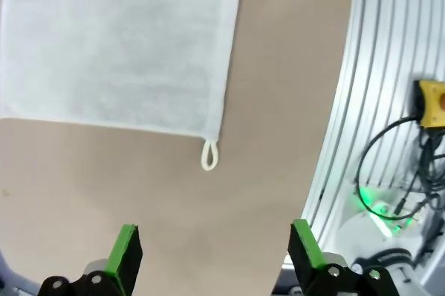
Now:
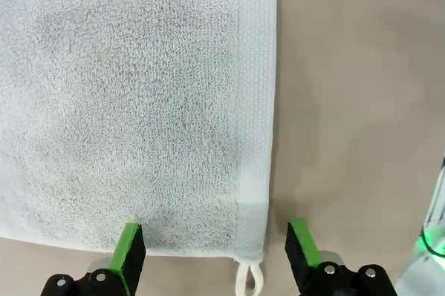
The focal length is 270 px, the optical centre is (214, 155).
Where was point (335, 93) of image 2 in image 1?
[260, 55]
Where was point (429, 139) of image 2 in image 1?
[320, 88]
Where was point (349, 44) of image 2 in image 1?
[270, 34]
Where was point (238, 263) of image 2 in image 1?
[204, 141]
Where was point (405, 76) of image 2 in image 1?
[302, 52]
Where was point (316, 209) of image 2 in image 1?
[248, 114]
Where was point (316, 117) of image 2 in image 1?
[249, 65]
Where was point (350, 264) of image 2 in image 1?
[270, 158]
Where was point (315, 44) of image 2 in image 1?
[252, 32]
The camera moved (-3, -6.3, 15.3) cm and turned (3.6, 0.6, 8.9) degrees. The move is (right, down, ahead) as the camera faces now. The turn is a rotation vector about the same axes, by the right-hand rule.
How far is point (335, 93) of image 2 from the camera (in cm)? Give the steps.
Match in image 1: (260, 55)
Lens distortion: too large to triangulate
Estimated depth ≈ 12.2 cm
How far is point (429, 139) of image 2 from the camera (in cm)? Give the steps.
Match in image 1: (320, 88)
Lens distortion: too large to triangulate
Estimated depth ≈ 12.8 cm
